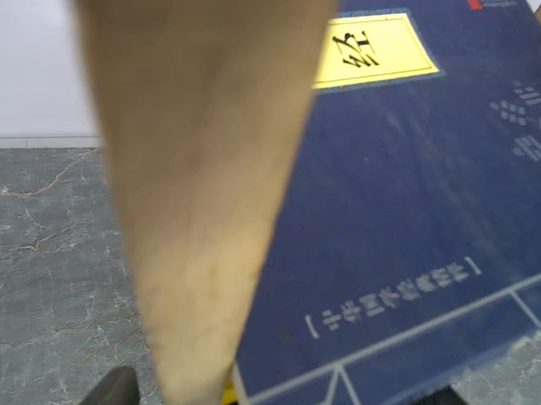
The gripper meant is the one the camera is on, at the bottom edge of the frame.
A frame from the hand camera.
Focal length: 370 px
What is the distance between the camera and the yellow label @ (372,49)? Give it in inches.
about 5.9 in
Relative to the hand, does the yellow label @ (372,49) fall on the left or right?
right
